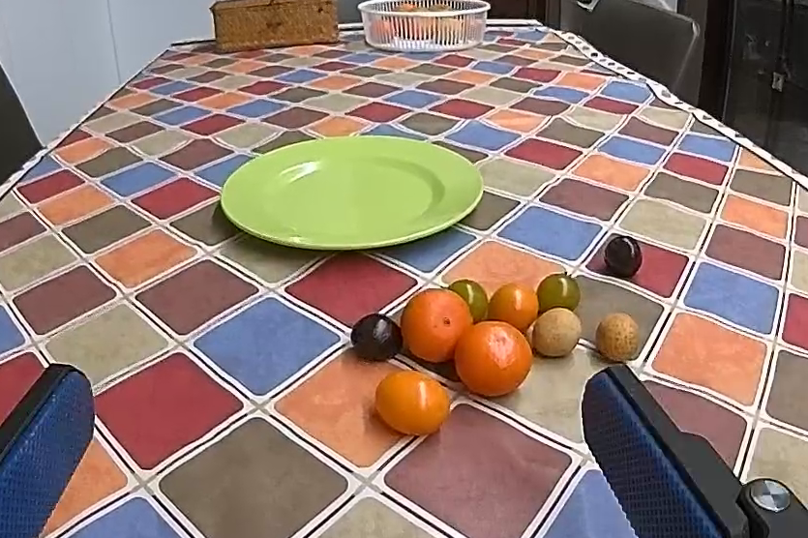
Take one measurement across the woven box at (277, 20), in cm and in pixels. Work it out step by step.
Physical size ≈ 24.8 cm
Edges: (213, 26), (336, 15)
Apparent size = √((336 - 213)² + (26 - 15)²) = 123 px
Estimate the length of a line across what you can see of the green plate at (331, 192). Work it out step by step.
Physical size ≈ 21.7 cm
Edges: (221, 204), (481, 182)
Apparent size = √((481 - 221)² + (204 - 182)²) = 261 px
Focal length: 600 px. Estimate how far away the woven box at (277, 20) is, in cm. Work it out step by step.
Depth = focal length × physical size / apparent size = 600 × 24.8 / 123 = 121.0 cm
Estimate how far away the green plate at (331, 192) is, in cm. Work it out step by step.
Depth = focal length × physical size / apparent size = 600 × 21.7 / 261 = 49.9 cm
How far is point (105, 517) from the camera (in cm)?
23.1
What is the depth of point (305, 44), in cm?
117.6
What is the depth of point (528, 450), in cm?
25.8
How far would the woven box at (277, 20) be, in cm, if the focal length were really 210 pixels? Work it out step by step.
Depth = focal length × physical size / apparent size = 210 × 24.8 / 123 = 42.3 cm
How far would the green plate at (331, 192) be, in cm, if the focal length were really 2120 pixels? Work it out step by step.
Depth = focal length × physical size / apparent size = 2120 × 21.7 / 261 = 176.3 cm
